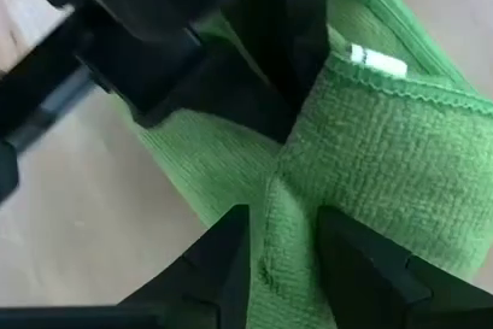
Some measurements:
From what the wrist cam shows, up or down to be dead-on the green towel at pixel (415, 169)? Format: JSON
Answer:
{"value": "up"}
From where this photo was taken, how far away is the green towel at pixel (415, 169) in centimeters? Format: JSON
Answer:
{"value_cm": 10.0}
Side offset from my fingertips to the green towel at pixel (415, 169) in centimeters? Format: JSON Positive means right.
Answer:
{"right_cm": 3.0}
